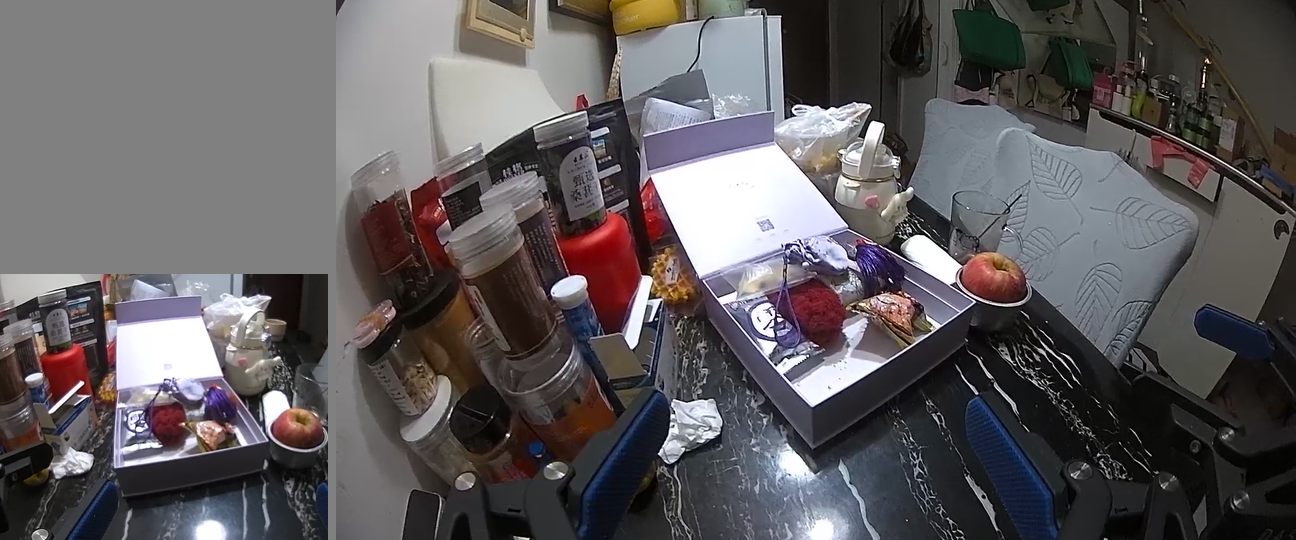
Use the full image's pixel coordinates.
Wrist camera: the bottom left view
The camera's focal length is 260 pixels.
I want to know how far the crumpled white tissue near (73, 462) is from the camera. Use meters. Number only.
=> 0.403
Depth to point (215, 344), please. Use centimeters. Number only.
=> 65.2
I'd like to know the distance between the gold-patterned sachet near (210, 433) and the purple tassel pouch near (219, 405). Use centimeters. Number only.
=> 6.3
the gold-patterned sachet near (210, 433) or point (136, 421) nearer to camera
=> gold-patterned sachet near (210, 433)
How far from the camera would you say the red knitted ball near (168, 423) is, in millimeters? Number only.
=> 418
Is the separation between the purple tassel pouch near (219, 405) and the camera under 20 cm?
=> No
